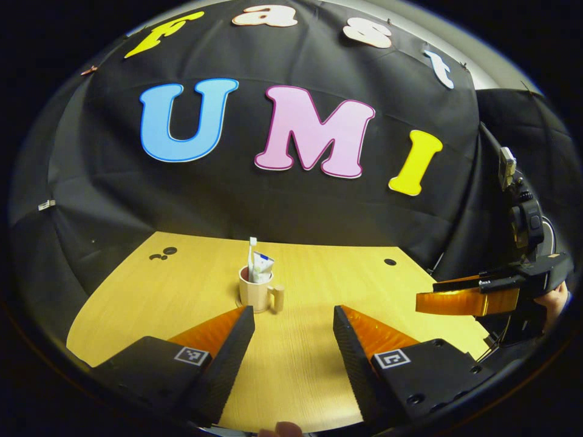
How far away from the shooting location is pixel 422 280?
596 mm

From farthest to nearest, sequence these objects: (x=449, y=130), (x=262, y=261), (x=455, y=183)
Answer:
(x=455, y=183) > (x=449, y=130) > (x=262, y=261)

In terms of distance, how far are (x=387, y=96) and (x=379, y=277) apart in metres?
0.741

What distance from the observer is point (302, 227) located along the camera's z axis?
28.72 inches

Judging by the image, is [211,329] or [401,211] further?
[401,211]

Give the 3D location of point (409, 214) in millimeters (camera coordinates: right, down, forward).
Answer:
(518, -23, 743)

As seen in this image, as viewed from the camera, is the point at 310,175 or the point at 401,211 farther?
the point at 401,211

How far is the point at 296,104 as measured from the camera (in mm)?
495

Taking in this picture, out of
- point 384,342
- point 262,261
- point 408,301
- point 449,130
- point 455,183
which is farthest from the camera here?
point 455,183

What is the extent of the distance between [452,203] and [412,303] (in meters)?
0.637

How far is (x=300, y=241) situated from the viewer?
76.9 cm

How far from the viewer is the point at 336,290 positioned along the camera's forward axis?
1.739ft

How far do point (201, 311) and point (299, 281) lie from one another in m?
0.298

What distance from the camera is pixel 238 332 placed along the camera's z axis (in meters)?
0.103

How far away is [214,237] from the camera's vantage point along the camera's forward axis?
720mm

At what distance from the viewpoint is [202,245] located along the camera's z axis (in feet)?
2.181

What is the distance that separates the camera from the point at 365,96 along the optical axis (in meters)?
0.502

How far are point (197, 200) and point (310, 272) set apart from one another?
1.554 feet

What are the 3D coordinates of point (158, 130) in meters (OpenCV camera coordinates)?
(-0.429, -0.321, 0.455)

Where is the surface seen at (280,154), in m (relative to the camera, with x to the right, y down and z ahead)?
(-0.033, -0.223, 0.567)

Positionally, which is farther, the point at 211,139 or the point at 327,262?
the point at 327,262

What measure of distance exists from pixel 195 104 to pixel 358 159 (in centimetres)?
57.0

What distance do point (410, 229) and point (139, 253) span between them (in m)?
1.124
